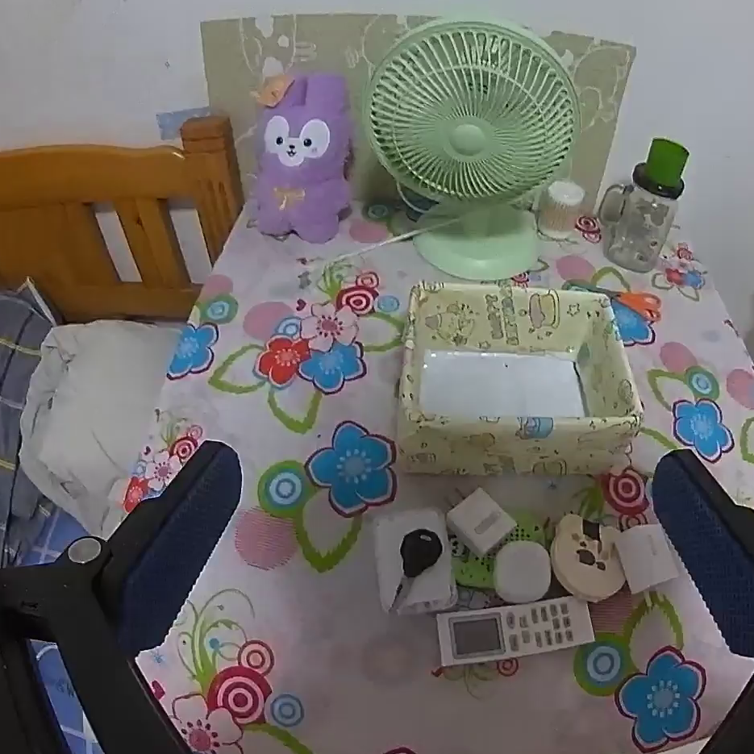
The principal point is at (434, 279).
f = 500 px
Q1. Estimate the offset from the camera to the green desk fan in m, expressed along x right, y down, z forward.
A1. (0.025, -0.178, 0.429)

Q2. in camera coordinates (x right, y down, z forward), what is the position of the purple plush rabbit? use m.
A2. (-0.184, -0.152, 0.607)

